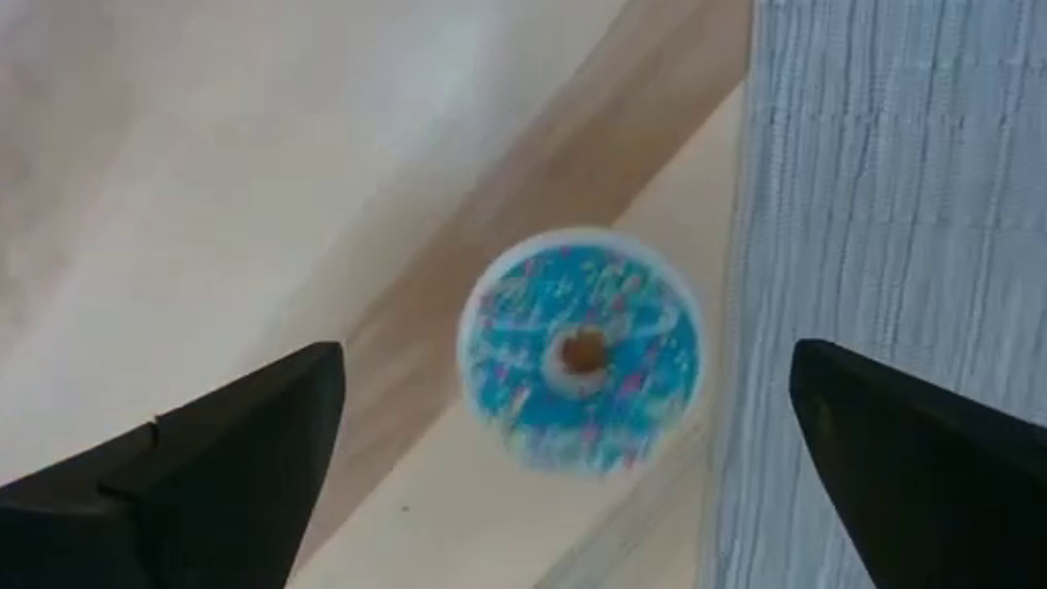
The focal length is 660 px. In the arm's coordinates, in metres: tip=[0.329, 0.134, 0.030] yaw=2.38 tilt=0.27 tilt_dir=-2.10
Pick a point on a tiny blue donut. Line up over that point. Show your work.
Tiny blue donut: at (581, 349)
Where the gripper would land: (573, 345)
Offset right in the image ≈ 0.001 m
Offset up in the image ≈ -0.001 m
Image right, in the arm's axes = (cos(yaw), sin(yaw)) = (cos(2.38), sin(2.38)) = (-0.724, 0.690)
Image up, in the arm's axes = (-sin(yaw), cos(yaw)) = (-0.690, -0.724)
Move = offset right × image right + offset up × image up = 0.001 × (-0.724, 0.690) + (-0.001) × (-0.690, -0.724) = (0.000, 0.001) m
New position = tip + move = (0.329, 0.134) + (0.000, 0.001) = (0.329, 0.135) m
Distance to move = √(0.000² + 0.001²) = 0.001 m
Lined up to begin with (within 0.02 m)? 0.001 < 0.02, so yes
